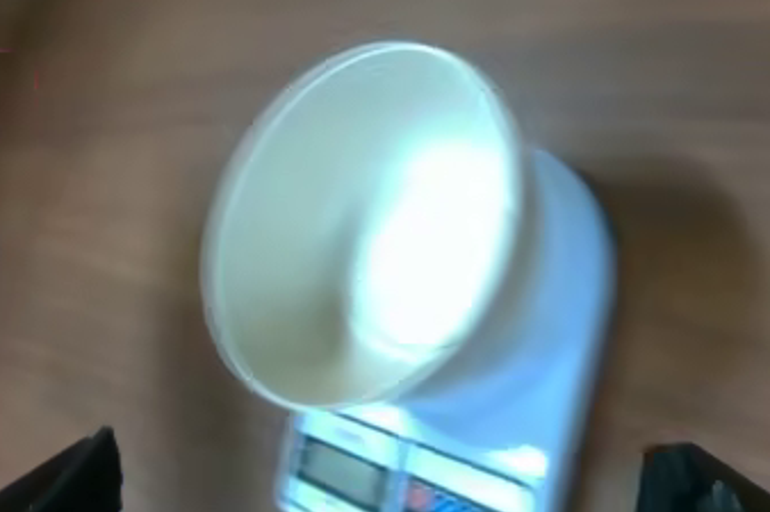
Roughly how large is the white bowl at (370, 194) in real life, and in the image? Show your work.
Physical size ~ 16.6 cm
Opposite edges: (300, 408), (428, 45)
Size in the image = sqrt((428 - 300)**2 + (408 - 45)**2) = 385 px
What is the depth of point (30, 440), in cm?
60.7
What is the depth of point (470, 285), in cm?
34.9
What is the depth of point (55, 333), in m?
0.637
